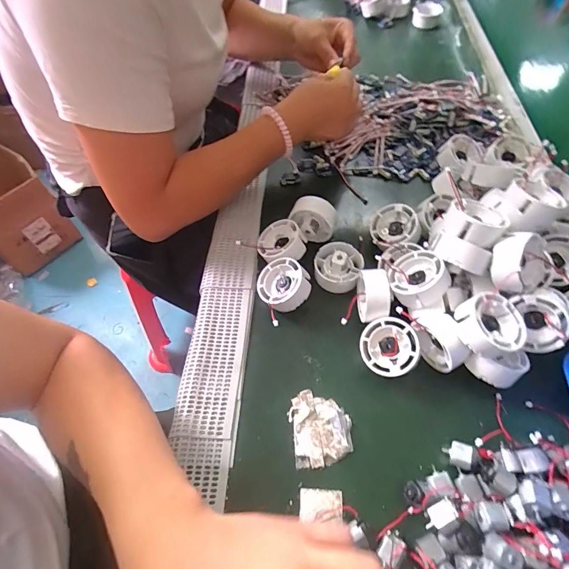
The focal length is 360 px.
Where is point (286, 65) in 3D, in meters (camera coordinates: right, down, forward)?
(0.003, -0.379, 0.629)

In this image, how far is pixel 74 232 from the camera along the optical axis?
1.330 meters

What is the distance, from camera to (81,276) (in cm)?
128.0

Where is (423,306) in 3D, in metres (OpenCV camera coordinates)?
(0.136, 0.022, 0.353)

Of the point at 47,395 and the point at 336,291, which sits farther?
the point at 336,291

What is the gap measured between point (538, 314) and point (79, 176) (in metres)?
0.591

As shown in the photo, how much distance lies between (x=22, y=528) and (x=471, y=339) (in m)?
0.416

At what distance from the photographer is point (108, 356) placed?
338mm

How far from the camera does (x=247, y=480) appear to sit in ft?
1.055

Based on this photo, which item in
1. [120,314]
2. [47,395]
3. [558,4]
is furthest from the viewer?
[120,314]

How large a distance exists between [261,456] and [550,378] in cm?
28.3

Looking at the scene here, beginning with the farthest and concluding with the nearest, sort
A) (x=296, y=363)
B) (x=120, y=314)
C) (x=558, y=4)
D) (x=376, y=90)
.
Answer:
(x=120, y=314) → (x=558, y=4) → (x=376, y=90) → (x=296, y=363)

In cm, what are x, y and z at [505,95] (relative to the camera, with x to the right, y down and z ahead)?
(36.2, -30.9, 59.2)

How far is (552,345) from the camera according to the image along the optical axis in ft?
1.080

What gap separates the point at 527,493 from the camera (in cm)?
27.1

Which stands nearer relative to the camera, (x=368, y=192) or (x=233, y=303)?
(x=233, y=303)

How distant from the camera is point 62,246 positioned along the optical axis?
1308 mm

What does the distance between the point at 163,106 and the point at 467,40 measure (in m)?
0.602

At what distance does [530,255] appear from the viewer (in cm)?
33.8

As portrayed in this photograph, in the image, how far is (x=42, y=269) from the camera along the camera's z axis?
1250mm

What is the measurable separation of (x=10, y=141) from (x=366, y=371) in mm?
1711

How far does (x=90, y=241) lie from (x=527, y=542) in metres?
1.456
